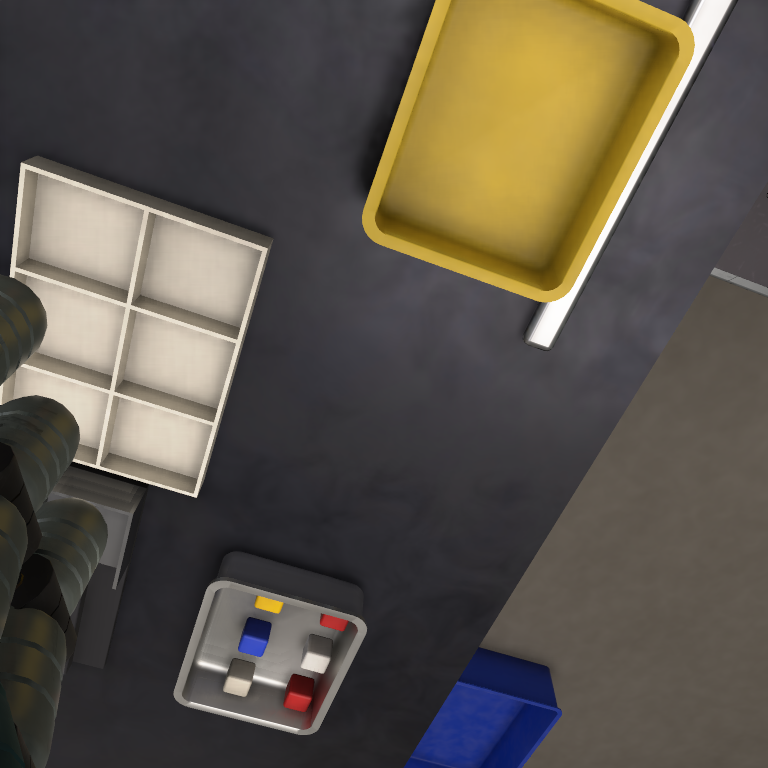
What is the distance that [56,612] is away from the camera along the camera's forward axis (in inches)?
7.37

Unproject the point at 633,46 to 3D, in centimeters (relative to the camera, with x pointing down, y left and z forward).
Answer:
(-19.8, -14.7, 40.9)

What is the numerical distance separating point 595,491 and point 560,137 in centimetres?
130.9

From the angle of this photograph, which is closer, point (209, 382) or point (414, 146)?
point (414, 146)

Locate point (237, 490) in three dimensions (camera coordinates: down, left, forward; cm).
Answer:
(8.9, 12.2, 58.2)

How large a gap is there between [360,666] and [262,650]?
105mm

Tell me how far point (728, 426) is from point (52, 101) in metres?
1.476

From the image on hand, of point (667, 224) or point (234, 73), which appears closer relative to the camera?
point (234, 73)

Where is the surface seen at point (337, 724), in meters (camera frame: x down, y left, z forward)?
(0.355, 0.048, 0.726)

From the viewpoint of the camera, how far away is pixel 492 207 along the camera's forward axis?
0.458 m

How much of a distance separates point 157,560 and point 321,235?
1.111ft

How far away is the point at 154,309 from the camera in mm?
486

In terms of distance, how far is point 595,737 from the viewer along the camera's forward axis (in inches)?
80.77

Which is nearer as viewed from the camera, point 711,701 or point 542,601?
point 542,601

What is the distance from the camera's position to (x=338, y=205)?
464mm

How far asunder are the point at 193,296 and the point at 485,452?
0.831 ft

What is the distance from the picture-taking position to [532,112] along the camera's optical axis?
429 mm

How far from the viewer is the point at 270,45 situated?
419 millimetres

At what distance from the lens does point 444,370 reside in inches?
20.53

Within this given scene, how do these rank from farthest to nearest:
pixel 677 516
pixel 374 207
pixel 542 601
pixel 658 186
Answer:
pixel 542 601, pixel 677 516, pixel 658 186, pixel 374 207

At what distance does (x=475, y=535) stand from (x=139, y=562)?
0.301 meters

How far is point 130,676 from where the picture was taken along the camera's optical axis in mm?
700

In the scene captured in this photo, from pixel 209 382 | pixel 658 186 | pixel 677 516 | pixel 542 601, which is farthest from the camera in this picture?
pixel 542 601
